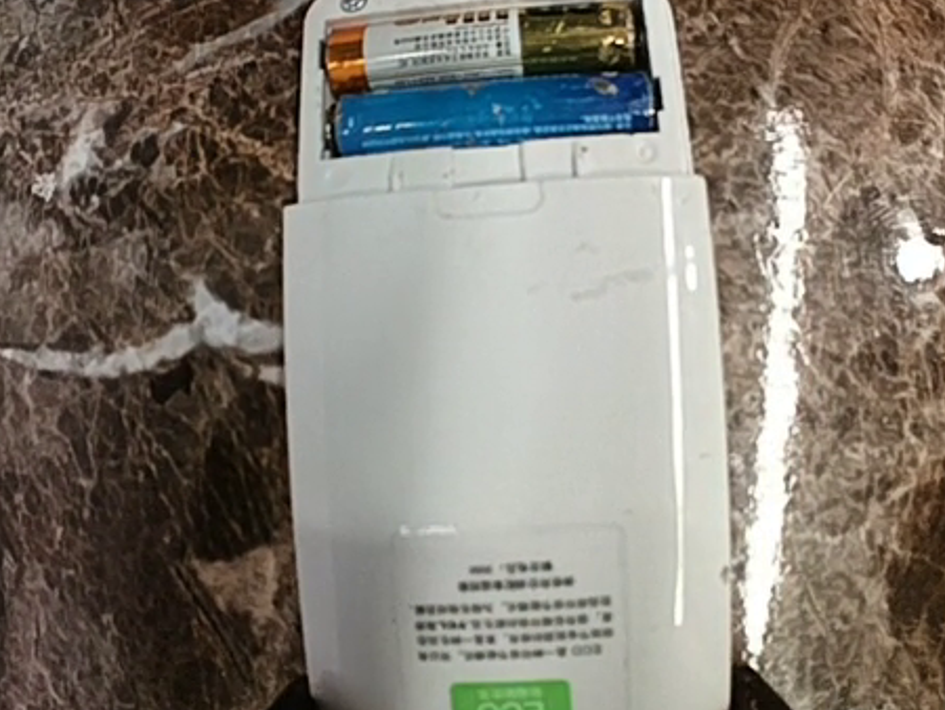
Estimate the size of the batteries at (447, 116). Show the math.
True size: about 4.3 cm
Endpoints: (330, 126), (653, 99)
Apparent size = sqrt((653 - 330)^2 + (126 - 99)^2) = 324 px
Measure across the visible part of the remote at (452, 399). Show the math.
True size: about 5.4 cm
Endpoints: (286, 406), (723, 390)
Apparent size = sqrt((723 - 286)^2 + (406 - 390)^2) = 437 px
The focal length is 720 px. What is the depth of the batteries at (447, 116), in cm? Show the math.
Depth = focal length * true size / apparent size = 720 * 4.3 / 324 = 9.6 cm
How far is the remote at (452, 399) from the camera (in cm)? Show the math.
Depth = focal length * true size / apparent size = 720 * 5.4 / 437 = 8.9 cm
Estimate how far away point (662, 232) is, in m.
0.086
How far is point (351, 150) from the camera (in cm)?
9.2
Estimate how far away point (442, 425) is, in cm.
8.5
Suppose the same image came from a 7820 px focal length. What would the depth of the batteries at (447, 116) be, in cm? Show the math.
Depth = focal length * true size / apparent size = 7820 * 4.3 / 324 = 103.8 cm
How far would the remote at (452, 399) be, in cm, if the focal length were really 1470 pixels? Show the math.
Depth = focal length * true size / apparent size = 1470 * 5.4 / 437 = 18.2 cm
